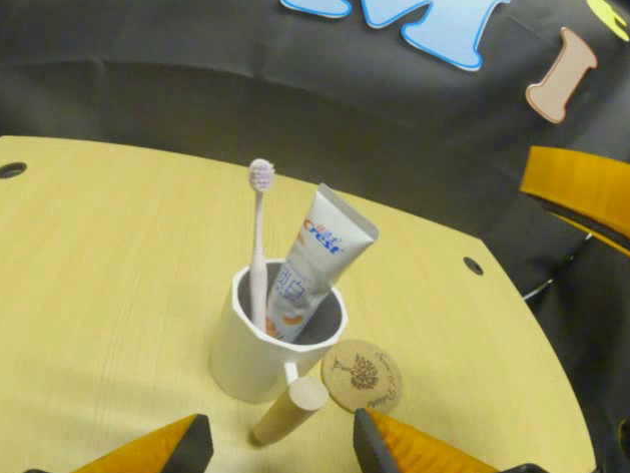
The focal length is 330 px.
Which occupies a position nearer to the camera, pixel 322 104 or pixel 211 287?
pixel 211 287

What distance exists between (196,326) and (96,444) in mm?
146

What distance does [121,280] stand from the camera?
0.852ft

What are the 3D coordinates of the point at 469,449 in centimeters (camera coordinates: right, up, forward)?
(17.5, -24.5, 23.9)

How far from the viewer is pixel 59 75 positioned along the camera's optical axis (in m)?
0.41

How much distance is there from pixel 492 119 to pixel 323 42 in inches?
14.87

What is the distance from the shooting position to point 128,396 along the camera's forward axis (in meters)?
0.17

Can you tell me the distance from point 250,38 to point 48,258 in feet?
1.66

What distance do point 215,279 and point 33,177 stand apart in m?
0.34

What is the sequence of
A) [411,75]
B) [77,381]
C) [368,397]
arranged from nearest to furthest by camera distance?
[77,381] < [368,397] < [411,75]

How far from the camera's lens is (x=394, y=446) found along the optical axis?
0.321 feet

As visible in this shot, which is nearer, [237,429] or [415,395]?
[237,429]

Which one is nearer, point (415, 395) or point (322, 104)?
point (415, 395)

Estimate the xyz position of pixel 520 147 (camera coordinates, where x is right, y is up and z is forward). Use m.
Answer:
(0.437, 0.229, 0.559)

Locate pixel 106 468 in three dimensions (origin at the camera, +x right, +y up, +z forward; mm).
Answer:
(-70, -87, 63)

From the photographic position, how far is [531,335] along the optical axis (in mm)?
483

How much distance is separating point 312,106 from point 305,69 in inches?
3.32

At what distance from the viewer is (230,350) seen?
189 mm

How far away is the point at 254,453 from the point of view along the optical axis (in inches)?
6.93

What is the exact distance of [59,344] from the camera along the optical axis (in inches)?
7.11

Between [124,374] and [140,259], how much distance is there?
0.14 metres

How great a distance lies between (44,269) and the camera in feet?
0.75

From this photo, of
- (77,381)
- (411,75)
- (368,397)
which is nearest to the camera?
(77,381)
